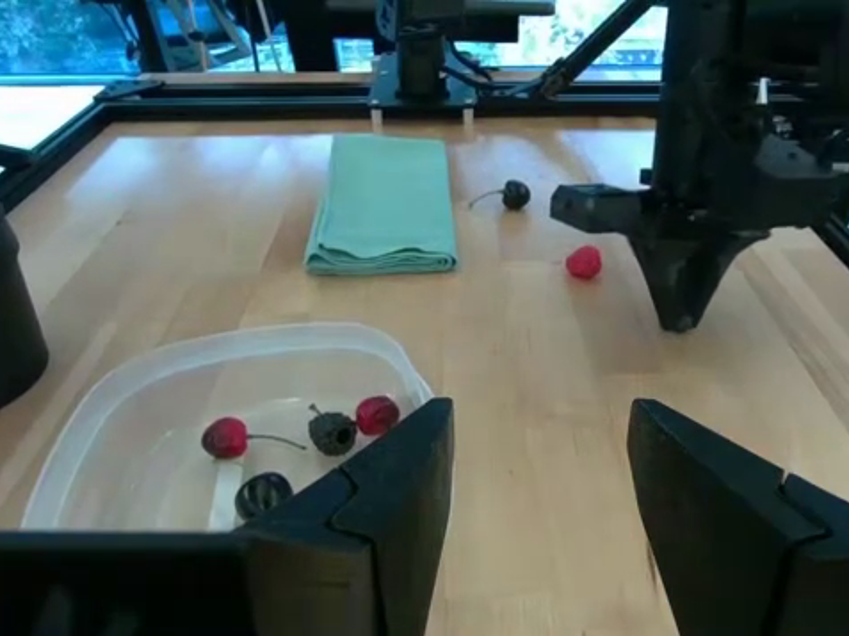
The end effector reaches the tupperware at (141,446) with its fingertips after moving 198 millimeters to the left, 108 millimeters down and 168 millimeters forward.
